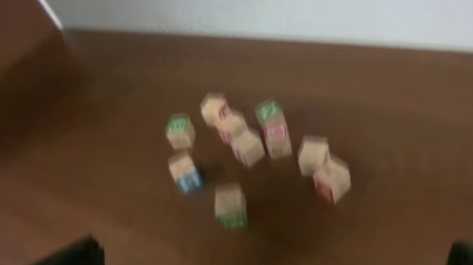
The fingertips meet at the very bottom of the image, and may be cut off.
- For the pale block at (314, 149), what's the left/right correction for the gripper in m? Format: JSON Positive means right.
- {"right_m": 0.048}
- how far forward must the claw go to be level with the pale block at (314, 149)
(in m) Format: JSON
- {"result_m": 0.312}
